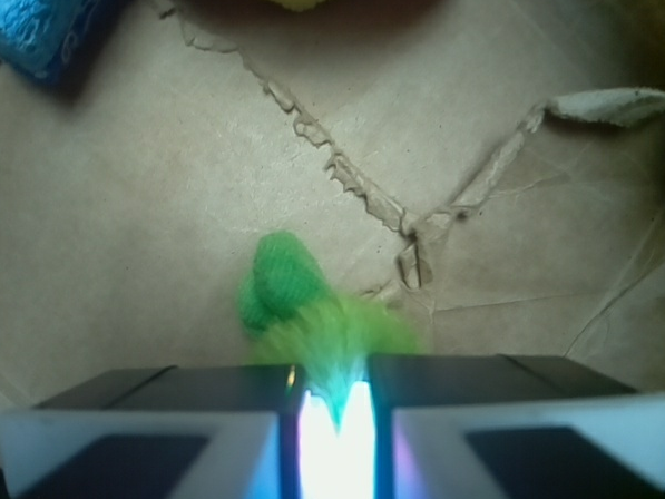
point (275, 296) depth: 8 cm.
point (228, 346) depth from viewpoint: 8 cm.
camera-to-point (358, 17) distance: 9 cm.
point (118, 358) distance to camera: 8 cm.
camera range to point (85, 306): 8 cm.
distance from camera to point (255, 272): 8 cm.
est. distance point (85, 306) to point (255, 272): 4 cm.
